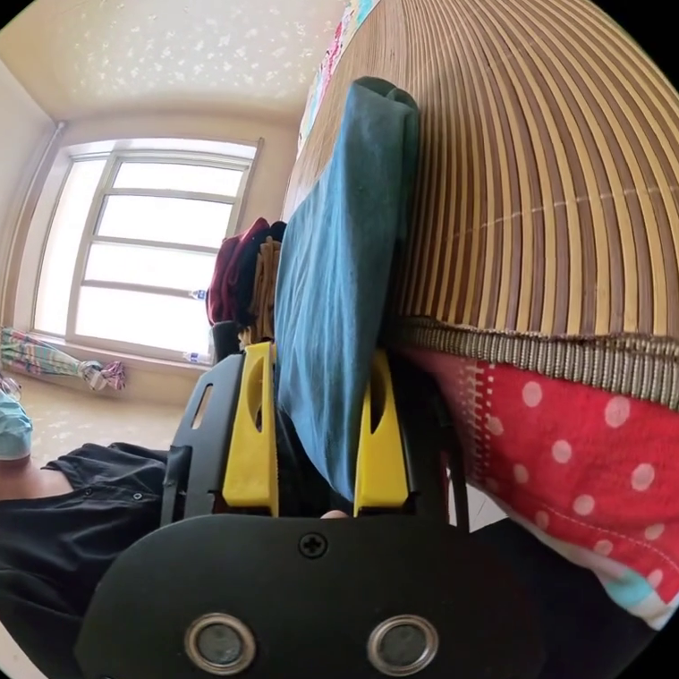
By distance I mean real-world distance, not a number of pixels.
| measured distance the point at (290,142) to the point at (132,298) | 5.6 ft |
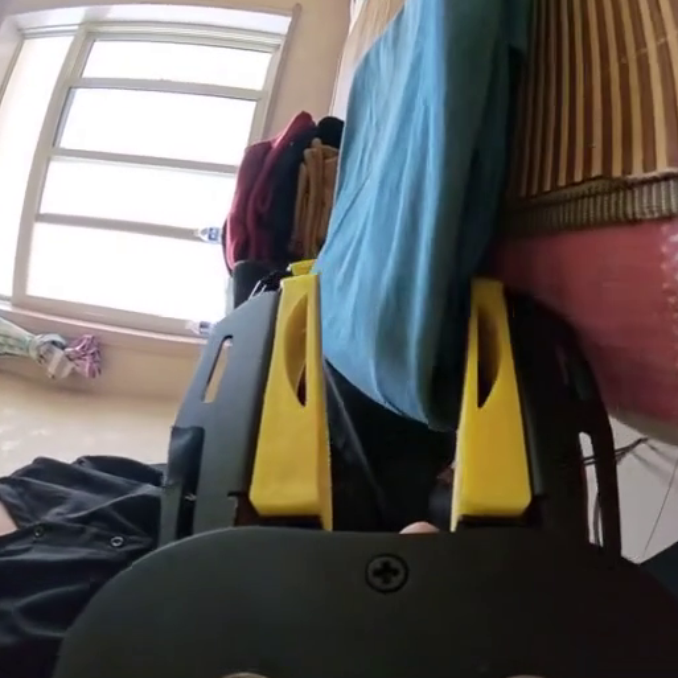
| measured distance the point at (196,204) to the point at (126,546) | 5.9 ft |
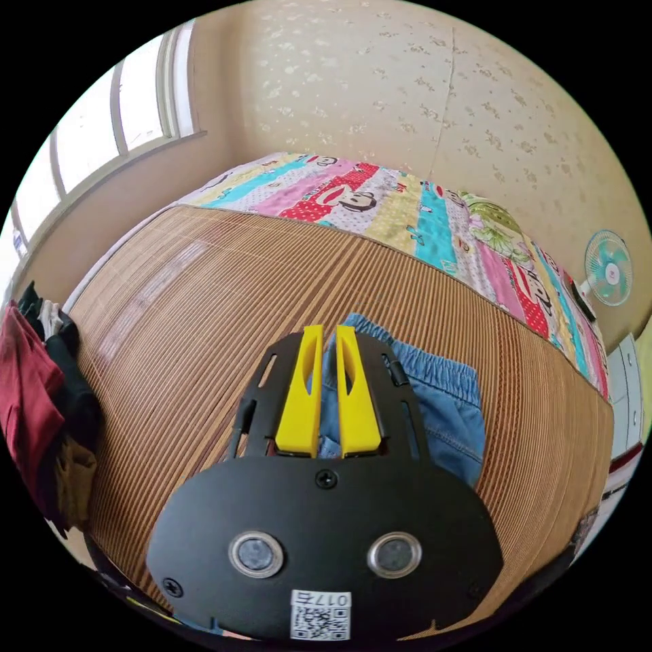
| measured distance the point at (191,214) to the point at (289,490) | 2.2 ft |
